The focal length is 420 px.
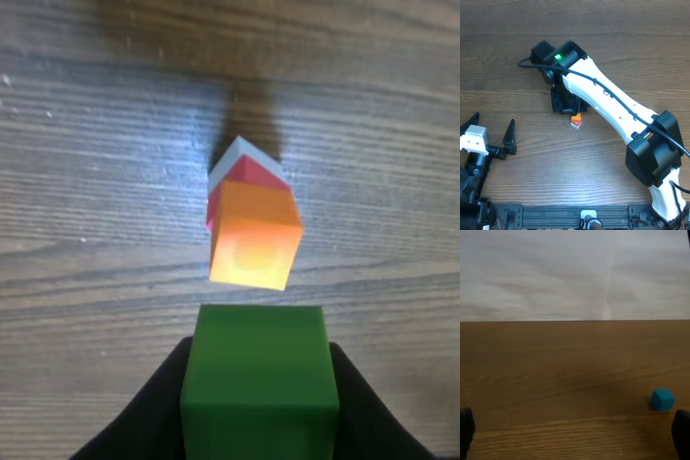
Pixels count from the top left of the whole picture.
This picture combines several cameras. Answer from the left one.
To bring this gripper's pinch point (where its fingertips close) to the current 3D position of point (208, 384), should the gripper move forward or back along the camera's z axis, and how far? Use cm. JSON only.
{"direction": "back", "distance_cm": 2.5}

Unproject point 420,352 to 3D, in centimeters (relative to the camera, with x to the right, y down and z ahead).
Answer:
(13.0, 8.3, 27.3)

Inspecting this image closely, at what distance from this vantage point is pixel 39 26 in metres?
0.171

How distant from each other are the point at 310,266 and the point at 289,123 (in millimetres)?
83

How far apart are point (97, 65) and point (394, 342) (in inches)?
9.24

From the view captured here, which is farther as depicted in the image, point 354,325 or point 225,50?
point 354,325

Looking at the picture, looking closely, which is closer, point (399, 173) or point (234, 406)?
point (234, 406)

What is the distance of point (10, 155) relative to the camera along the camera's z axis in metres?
0.199

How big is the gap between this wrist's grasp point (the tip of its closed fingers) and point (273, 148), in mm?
123

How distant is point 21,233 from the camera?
22.0 cm

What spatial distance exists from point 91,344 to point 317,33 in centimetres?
21.4

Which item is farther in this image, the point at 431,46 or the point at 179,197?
the point at 179,197

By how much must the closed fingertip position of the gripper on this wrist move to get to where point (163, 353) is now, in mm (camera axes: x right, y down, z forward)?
(-50, 48, 169)

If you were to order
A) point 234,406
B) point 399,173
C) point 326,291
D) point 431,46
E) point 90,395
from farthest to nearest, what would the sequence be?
point 90,395
point 326,291
point 399,173
point 431,46
point 234,406

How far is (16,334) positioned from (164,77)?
17.7cm

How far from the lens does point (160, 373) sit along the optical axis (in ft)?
0.250

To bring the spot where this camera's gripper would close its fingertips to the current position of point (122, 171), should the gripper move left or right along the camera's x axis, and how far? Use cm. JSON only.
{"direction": "left", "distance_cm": 5.9}

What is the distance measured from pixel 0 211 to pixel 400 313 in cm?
23.2

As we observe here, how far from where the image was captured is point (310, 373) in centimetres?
7.4

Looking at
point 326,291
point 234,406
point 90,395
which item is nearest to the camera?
point 234,406

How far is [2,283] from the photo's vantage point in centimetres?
23.6

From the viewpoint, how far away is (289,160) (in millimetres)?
202

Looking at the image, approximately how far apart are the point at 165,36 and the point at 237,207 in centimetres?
8.6

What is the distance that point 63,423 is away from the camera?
0.985 ft

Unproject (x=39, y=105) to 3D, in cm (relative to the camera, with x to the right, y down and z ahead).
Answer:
(-8.3, -5.4, 18.7)

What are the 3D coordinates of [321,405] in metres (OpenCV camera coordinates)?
(0.015, 0.029, 0.068)

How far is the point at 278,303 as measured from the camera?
0.813ft
